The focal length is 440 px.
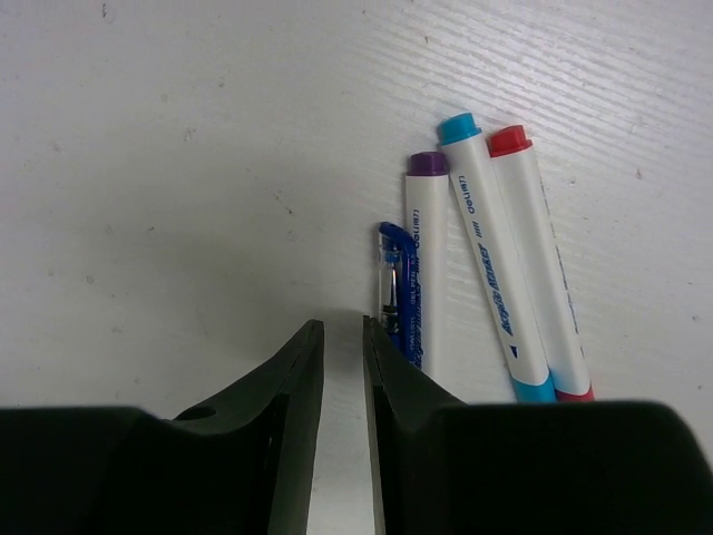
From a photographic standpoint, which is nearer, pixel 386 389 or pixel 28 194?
pixel 386 389

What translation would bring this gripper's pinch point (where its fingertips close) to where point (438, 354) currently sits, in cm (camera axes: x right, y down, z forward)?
(3.3, 1.0, 0.5)

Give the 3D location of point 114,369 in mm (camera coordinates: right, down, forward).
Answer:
(-88, 36, 157)

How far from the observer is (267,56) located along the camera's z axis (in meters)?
0.131

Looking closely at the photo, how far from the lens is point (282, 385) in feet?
0.290

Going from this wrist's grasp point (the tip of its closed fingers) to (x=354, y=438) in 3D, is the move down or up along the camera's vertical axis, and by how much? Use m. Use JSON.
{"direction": "down", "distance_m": 0.043}

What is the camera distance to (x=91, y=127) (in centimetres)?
13.6

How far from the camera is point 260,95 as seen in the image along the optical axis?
134mm

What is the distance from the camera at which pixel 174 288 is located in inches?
5.88

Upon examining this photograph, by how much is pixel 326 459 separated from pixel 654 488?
15.2cm

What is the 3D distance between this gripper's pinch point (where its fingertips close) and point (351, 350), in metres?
0.011

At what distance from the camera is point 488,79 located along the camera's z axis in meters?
0.132

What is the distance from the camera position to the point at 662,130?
13.6cm

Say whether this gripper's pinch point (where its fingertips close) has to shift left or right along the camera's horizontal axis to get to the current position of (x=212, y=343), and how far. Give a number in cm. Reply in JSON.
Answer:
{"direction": "left", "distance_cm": 4.6}

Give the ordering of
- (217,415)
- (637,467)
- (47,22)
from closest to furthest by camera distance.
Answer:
(637,467) < (217,415) < (47,22)

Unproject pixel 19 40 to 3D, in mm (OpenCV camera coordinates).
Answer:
(-101, -68, 130)

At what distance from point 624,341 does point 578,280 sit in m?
0.030

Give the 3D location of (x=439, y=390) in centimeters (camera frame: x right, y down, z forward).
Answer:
(1.6, 2.3, 8.5)

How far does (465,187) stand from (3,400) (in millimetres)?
181

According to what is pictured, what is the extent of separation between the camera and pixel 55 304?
0.496ft

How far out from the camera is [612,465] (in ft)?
0.100

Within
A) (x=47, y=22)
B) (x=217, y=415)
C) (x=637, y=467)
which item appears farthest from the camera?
(x=47, y=22)

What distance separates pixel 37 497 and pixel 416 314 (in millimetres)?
125

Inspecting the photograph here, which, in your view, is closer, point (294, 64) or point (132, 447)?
point (132, 447)

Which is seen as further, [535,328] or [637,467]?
[535,328]

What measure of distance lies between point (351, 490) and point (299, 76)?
150 mm

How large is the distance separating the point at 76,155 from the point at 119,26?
0.136ft
